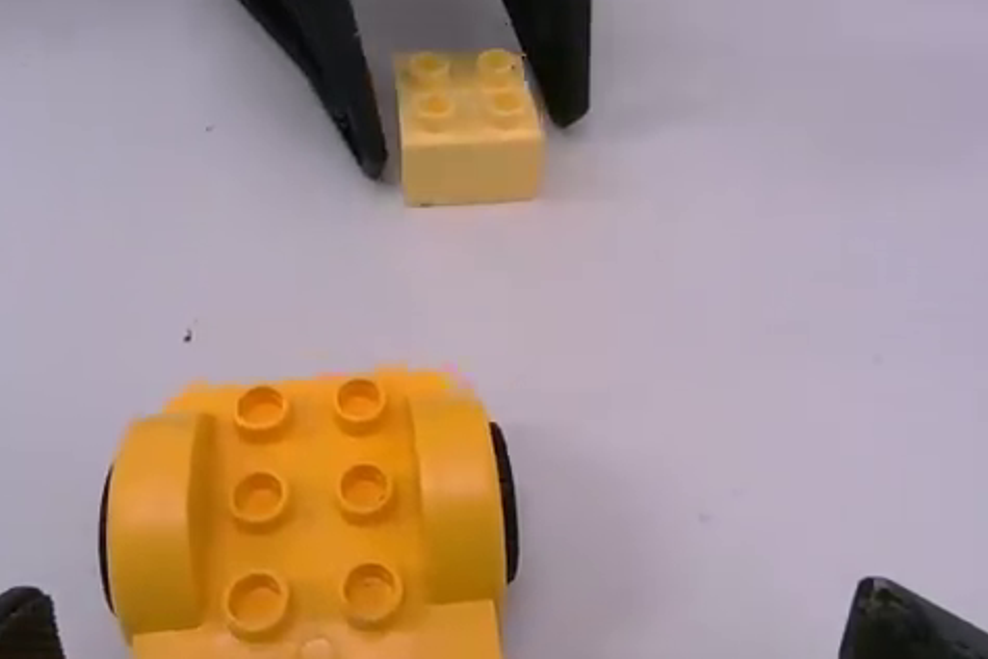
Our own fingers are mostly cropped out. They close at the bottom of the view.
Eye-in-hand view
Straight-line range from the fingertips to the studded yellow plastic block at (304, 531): 3.6 centimetres.
